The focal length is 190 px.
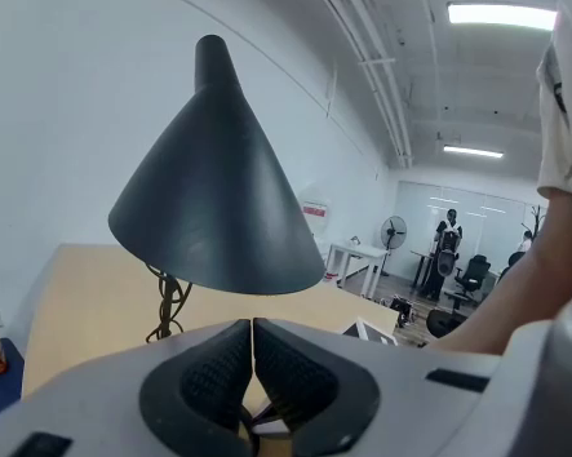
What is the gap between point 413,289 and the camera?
154.33 inches

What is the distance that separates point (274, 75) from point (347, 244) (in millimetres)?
2111

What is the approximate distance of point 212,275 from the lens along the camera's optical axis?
0.072m

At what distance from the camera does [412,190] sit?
465.4 cm

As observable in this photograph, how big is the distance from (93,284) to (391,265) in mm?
5628

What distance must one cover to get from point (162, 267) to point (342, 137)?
2624 mm

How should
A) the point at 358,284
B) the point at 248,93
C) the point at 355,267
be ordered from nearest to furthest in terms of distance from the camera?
the point at 248,93
the point at 358,284
the point at 355,267

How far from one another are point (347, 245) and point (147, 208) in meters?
2.636

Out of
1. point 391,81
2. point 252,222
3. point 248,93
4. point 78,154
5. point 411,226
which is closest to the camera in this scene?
point 252,222

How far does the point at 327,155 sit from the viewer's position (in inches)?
80.81

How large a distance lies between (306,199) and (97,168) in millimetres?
1522

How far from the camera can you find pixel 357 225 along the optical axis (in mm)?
3381

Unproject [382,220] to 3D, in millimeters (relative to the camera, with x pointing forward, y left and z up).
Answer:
(5002, -2530, 201)

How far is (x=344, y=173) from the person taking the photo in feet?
8.168

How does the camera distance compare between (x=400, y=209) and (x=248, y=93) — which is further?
(x=400, y=209)

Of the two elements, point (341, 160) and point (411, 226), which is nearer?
point (341, 160)

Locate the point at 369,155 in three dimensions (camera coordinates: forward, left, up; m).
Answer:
(3.315, -1.522, 1.268)

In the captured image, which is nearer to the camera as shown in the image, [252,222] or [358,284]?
[252,222]

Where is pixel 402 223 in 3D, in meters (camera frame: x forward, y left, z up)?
(4.630, -2.866, 0.090)

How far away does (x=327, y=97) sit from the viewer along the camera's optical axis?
1.857m

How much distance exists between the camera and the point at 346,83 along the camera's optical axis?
7.166ft

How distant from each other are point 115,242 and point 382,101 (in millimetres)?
3158

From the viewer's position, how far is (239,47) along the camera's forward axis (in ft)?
3.058
